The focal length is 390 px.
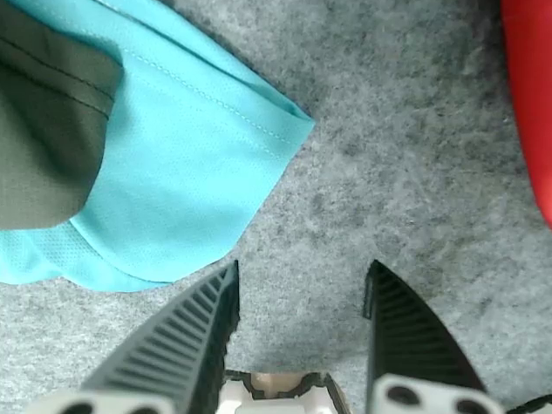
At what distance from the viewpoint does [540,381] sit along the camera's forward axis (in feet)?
0.886

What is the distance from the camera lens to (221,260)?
0.626 ft

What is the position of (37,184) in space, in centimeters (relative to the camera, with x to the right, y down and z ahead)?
(-7.1, -0.7, 11.7)

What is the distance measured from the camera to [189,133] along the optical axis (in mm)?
150

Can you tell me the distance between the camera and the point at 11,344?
22.0cm

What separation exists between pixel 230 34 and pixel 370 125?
0.063 meters

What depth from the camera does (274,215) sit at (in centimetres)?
17.9

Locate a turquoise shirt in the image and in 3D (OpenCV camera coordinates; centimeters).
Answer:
(173, 164), at (-4.1, -1.7, 15.5)

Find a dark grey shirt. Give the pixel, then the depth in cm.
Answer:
(45,145), 11.9 cm

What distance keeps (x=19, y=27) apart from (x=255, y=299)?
0.151m

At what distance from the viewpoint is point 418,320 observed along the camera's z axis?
0.315 feet

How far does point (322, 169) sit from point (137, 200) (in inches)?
3.03

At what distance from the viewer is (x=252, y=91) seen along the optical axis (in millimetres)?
142

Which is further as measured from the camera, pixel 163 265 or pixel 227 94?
pixel 163 265

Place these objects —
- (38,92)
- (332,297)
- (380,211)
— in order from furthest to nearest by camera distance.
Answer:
(332,297)
(380,211)
(38,92)

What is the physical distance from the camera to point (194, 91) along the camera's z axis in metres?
0.142

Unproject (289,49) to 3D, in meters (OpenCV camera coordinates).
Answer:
(0.005, -0.056, 0.141)

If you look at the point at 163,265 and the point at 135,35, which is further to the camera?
the point at 163,265

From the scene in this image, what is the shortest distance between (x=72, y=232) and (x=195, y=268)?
0.169 ft
